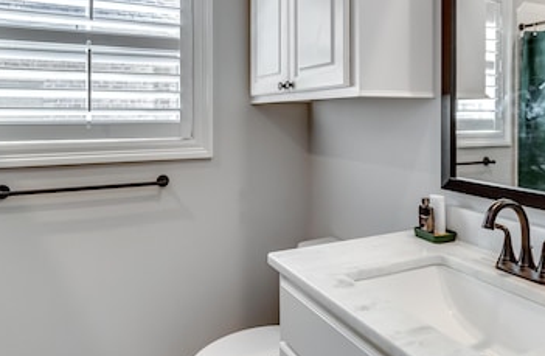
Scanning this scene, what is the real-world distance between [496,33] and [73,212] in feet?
5.57

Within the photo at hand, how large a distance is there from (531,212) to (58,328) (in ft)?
5.92

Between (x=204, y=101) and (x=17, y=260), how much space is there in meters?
0.96

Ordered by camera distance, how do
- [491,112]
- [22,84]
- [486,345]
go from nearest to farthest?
1. [486,345]
2. [491,112]
3. [22,84]

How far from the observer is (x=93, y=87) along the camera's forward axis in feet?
6.23

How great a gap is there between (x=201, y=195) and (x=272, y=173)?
1.20ft

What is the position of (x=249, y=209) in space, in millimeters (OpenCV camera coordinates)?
(-106, 143, 2242)

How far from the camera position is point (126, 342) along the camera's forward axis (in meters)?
2.08

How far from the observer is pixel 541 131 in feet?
3.82

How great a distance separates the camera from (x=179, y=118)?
205 cm

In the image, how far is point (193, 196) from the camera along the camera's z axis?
6.96 ft

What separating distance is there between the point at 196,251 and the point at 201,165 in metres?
0.39

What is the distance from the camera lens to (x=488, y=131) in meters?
1.32

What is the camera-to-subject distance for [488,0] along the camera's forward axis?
1.26 metres

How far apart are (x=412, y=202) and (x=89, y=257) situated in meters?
1.32

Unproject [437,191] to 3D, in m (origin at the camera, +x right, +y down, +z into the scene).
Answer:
(0.55, 0.04, 1.51)

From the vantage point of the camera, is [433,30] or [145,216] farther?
[145,216]

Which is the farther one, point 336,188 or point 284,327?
point 336,188

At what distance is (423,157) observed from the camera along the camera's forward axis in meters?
1.55

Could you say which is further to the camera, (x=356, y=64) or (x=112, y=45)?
(x=112, y=45)

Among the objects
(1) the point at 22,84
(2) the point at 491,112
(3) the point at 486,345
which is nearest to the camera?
(3) the point at 486,345

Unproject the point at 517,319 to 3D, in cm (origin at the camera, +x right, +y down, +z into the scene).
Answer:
(57, 32, 105)

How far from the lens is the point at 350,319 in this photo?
3.11 feet
